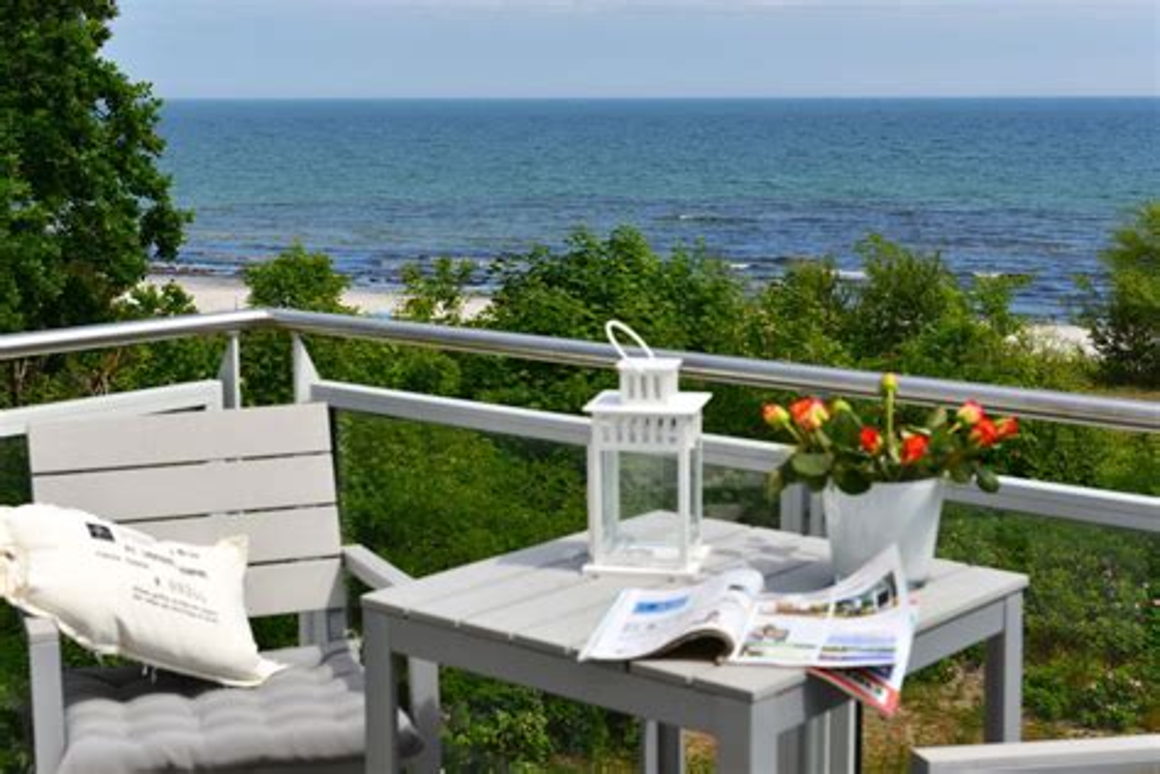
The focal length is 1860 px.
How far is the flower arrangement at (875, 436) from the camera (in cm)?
243.4
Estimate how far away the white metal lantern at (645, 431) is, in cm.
261.9
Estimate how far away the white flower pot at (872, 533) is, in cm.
243.4
